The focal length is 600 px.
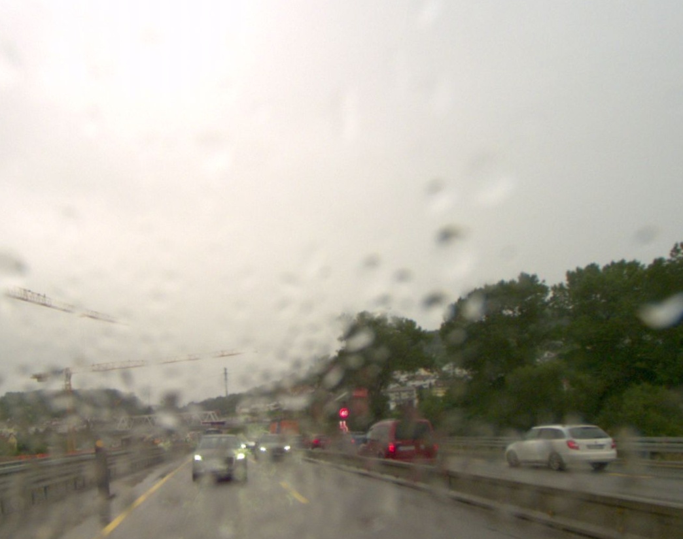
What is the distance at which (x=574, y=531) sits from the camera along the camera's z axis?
827cm

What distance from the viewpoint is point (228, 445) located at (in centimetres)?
2034

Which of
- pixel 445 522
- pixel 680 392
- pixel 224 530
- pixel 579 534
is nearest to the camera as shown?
pixel 579 534

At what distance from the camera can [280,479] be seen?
59.6ft

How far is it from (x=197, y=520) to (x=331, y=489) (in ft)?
19.7

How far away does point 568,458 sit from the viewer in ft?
65.4

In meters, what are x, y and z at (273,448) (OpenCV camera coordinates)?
(-3.74, 9.63, 31.72)

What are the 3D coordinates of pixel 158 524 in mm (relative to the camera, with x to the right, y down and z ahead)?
(-3218, 4406, 9516)

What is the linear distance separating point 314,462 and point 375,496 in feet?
49.3

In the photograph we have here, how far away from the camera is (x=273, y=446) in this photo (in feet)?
104

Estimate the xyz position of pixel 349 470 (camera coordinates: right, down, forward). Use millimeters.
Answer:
(276, 7108, 20961)

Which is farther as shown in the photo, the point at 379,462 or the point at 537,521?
the point at 379,462

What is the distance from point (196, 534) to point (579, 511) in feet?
17.7

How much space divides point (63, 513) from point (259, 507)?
4212mm

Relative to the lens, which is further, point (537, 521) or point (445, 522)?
point (445, 522)

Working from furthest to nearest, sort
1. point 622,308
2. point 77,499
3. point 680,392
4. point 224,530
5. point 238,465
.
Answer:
1. point 622,308
2. point 680,392
3. point 238,465
4. point 77,499
5. point 224,530

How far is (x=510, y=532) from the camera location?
9077 millimetres

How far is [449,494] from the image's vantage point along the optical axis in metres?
12.3

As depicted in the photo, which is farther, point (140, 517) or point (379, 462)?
point (379, 462)

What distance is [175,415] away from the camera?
44.7 meters

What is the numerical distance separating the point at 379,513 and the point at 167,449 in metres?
30.7

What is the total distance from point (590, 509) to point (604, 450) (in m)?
12.2

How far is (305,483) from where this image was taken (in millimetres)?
17094
